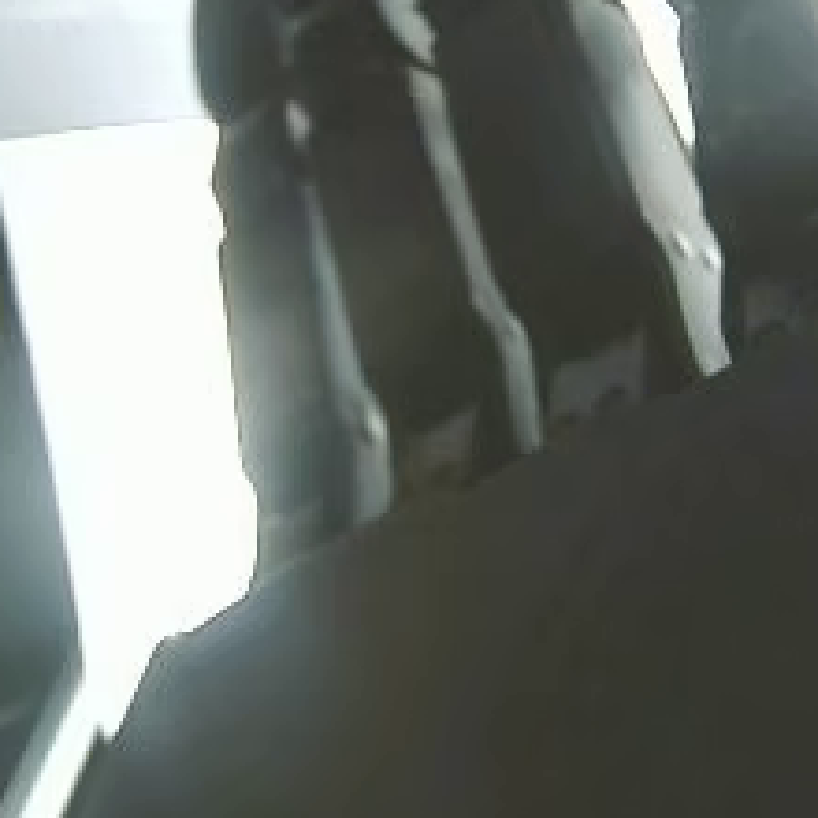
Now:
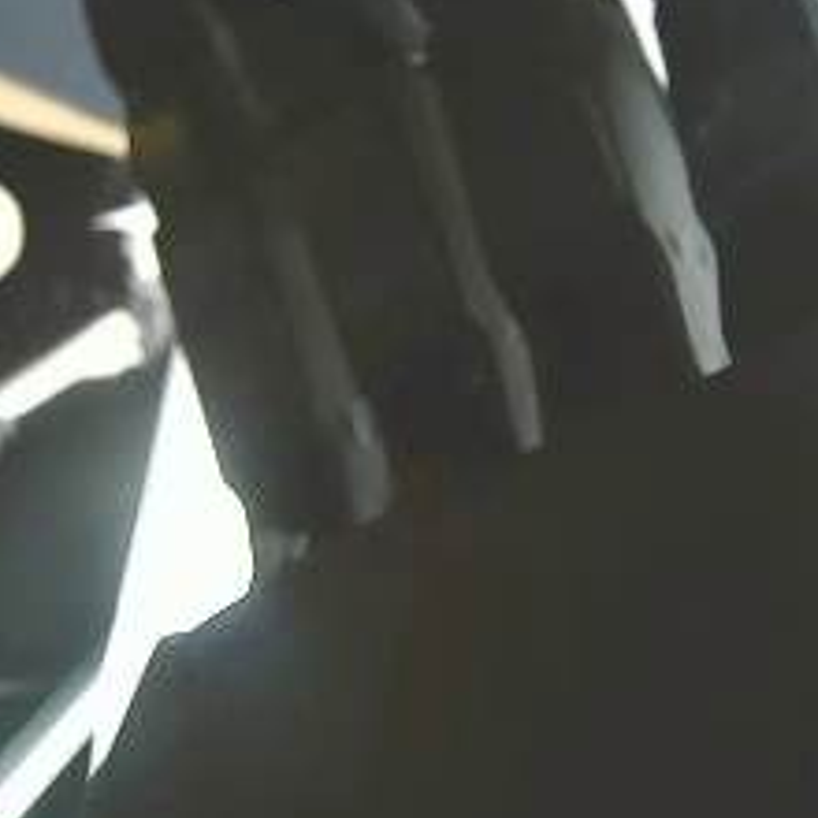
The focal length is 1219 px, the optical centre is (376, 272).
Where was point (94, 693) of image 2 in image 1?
[86, 689]
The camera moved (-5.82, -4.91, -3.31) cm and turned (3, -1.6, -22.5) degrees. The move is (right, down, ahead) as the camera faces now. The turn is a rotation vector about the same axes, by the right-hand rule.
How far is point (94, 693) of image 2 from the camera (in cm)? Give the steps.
Same point in image 1: (86, 689)
Lens distortion: small
With the camera's turn undone = (86, 689) rotated by (-3, 1.6, 22.5) degrees = (-34, 618)
Parallax in x = -34 - 94 = -128 px
Pixels from centre = -34 - 376 = -410 px
Depth = (focal length * move right - pixels from centre * move ahead) / parallax = (1219 * (-5.82) - (-410) * (-3.31)) / (-128) = (-7094.58 - 1357.1) / (-128) = -8451.68 / (-128) = 66.0 cm
